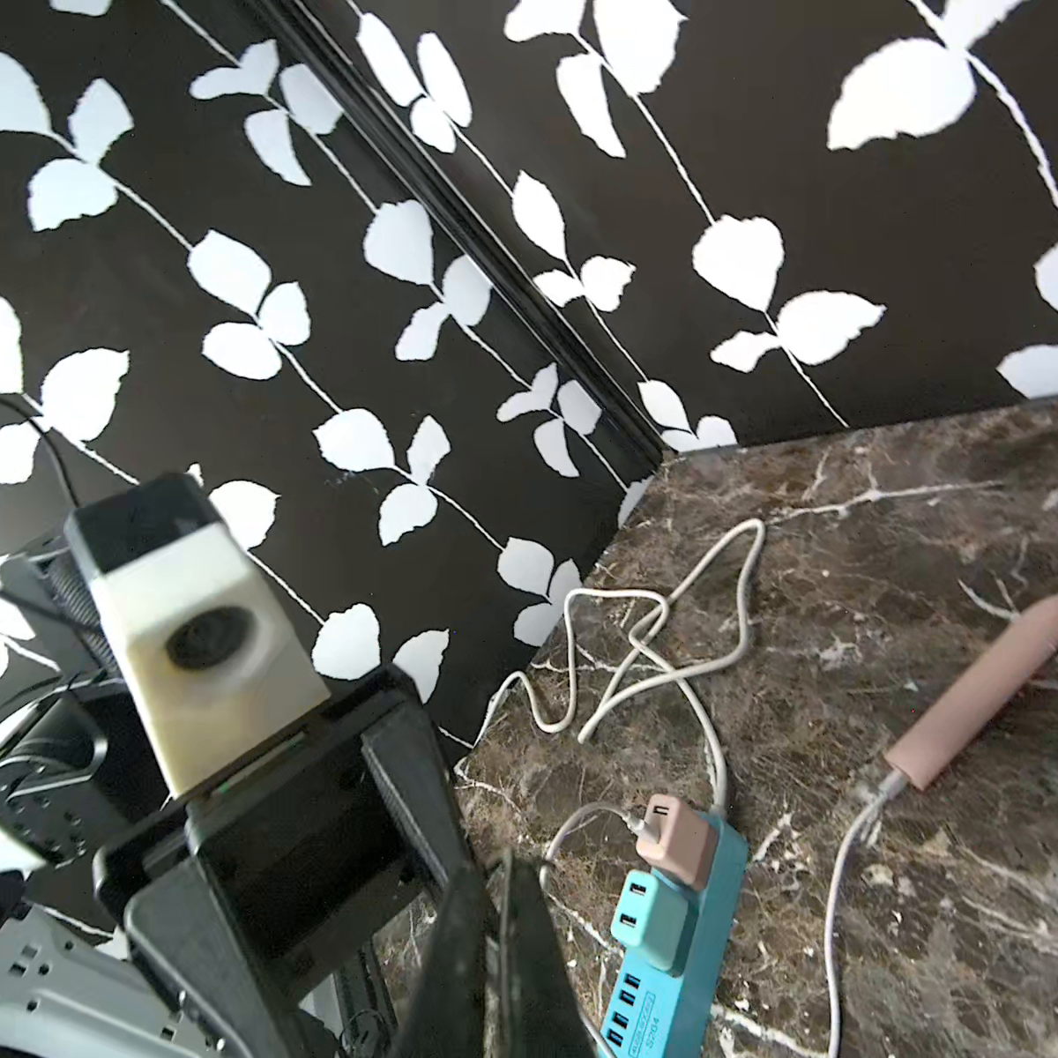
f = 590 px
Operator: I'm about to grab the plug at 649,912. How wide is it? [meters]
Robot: 0.042 m
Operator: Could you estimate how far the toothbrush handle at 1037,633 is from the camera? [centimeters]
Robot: 35.0 cm
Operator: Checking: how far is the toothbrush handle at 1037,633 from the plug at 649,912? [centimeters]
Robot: 27.8 cm
